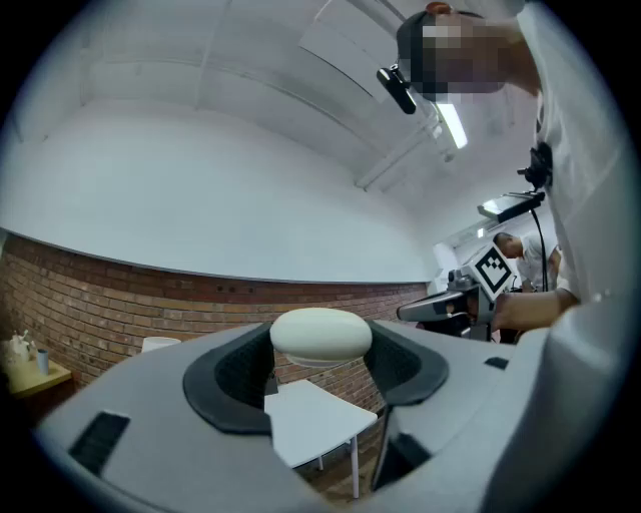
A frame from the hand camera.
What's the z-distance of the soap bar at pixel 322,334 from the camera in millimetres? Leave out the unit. 73
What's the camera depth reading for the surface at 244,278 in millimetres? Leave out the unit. 771
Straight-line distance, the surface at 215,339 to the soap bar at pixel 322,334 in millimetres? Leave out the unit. 54
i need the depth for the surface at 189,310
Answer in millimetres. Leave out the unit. 618
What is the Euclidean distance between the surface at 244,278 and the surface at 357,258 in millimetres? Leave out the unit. 998
